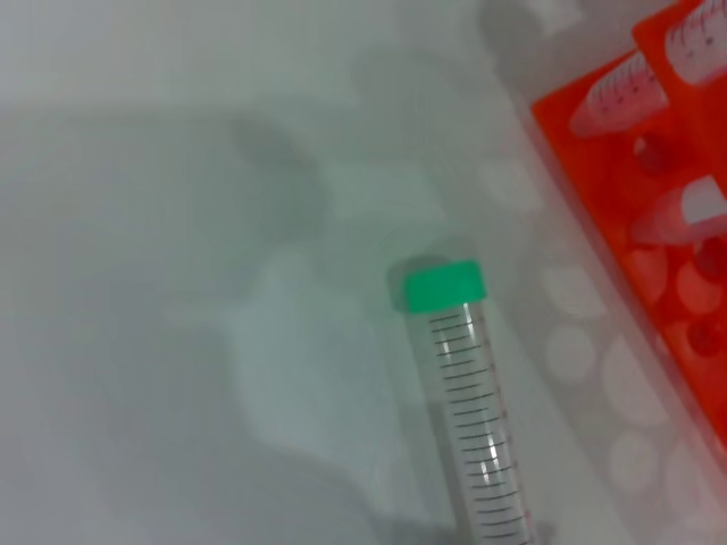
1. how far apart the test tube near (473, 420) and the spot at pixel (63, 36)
13.8 cm
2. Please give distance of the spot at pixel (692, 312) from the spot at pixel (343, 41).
12.3 cm
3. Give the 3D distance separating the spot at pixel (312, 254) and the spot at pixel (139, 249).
4.2 cm
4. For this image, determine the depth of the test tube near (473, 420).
17.7 cm
